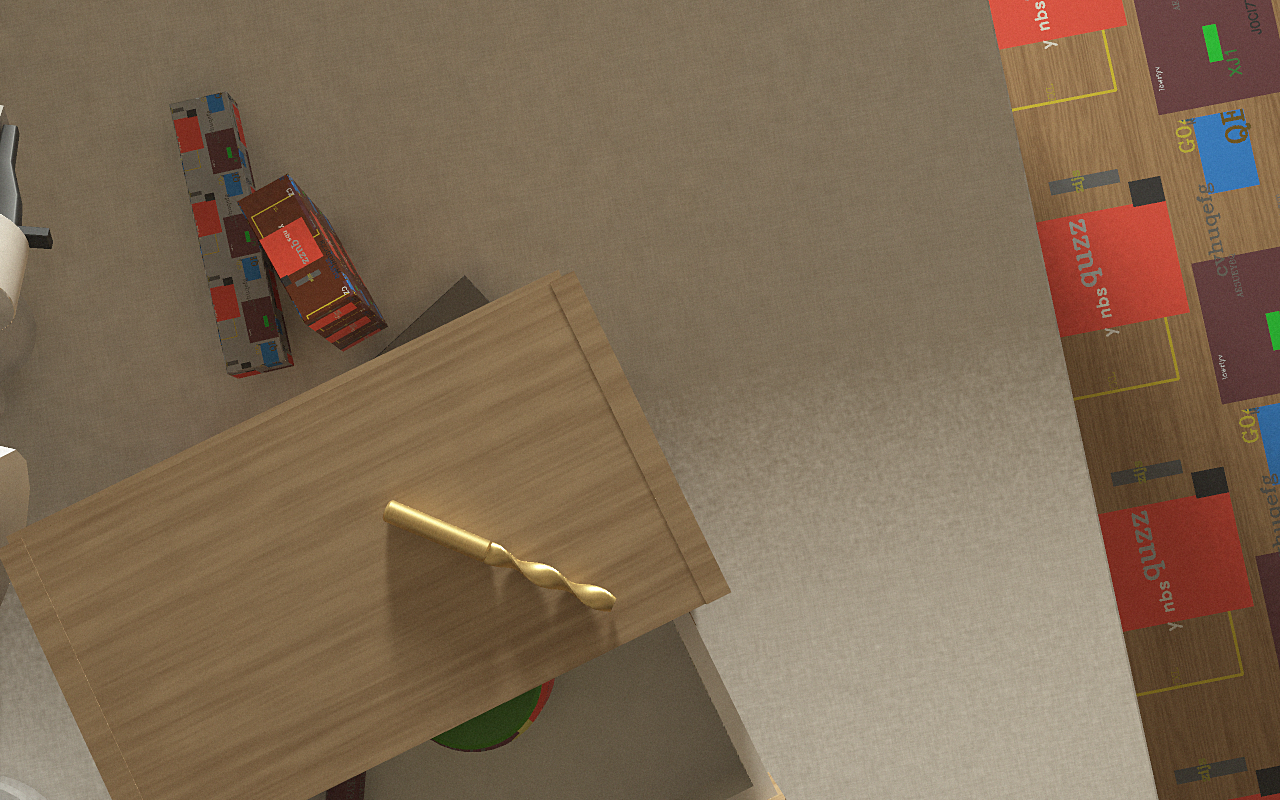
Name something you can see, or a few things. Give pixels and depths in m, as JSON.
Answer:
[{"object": "box", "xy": [230, 236], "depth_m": 1.527}]

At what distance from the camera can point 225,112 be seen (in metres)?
1.534

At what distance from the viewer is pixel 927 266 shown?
156.8 cm

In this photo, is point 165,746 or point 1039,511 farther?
point 1039,511

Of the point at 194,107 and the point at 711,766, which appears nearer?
the point at 711,766

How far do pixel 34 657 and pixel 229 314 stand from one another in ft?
0.975

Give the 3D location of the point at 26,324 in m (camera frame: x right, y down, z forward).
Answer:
(-0.457, -0.056, 1.538)

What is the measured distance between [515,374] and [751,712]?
70.7cm

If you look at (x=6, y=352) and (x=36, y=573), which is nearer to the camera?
(x=36, y=573)

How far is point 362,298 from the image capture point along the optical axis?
1.434 metres

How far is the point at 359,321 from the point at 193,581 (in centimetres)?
61.1

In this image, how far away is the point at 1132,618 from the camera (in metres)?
2.384

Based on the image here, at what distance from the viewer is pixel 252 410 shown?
5.113ft

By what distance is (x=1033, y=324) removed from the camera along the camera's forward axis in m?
1.565

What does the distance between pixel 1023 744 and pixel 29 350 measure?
802 millimetres

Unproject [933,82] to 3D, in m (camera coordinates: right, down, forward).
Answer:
(0.225, -0.243, 1.580)

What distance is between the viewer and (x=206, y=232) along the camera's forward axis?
1527mm

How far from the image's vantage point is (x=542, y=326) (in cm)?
89.3
